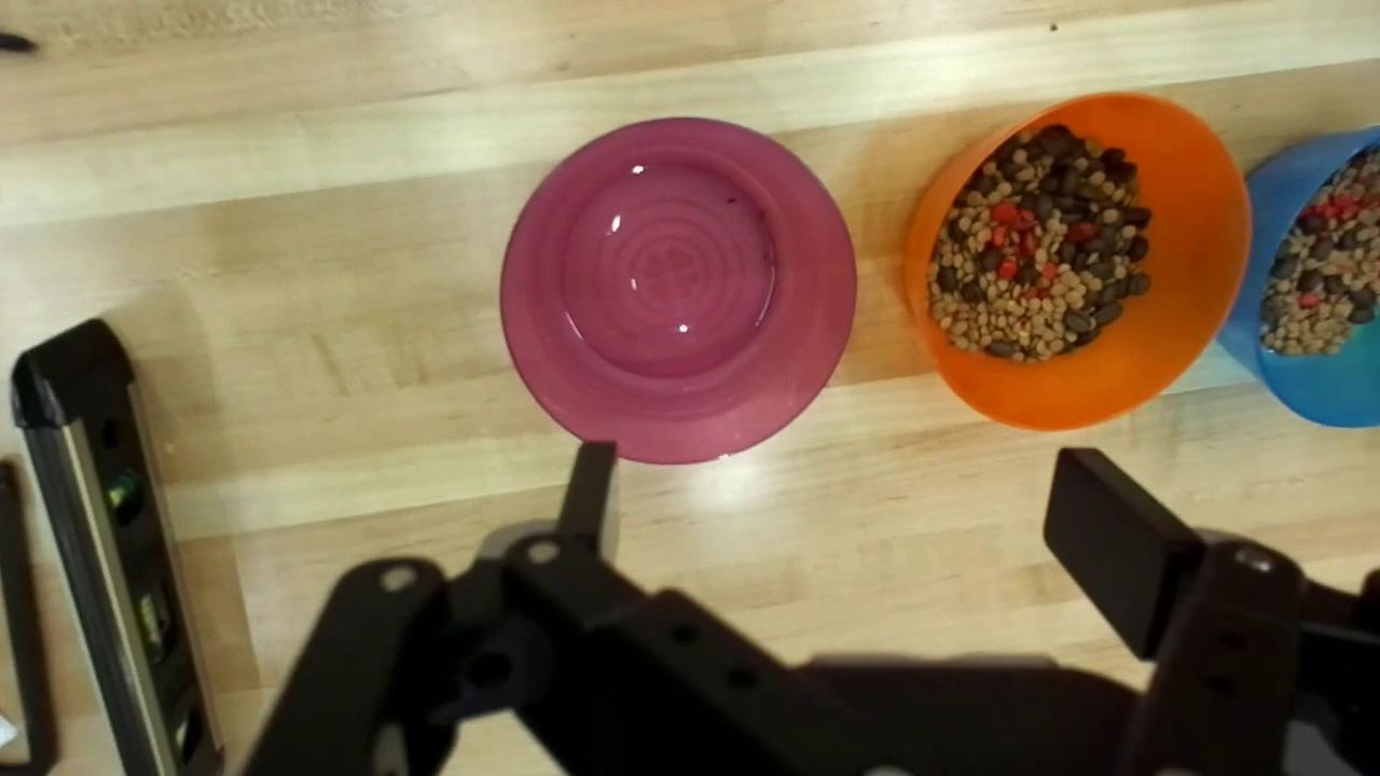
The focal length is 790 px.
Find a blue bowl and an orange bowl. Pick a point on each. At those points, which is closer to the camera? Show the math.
Blue bowl: at (1332, 389), depth ≈ 33.2 cm
Orange bowl: at (1191, 259), depth ≈ 28.8 cm
Depths: 28.8 < 33.2
Closer to the camera: orange bowl
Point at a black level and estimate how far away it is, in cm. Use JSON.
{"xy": [118, 517], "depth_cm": 29.0}
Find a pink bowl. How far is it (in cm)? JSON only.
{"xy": [674, 271], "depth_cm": 29.4}
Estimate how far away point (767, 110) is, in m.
0.29
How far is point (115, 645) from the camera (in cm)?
29.4
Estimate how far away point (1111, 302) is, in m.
0.32
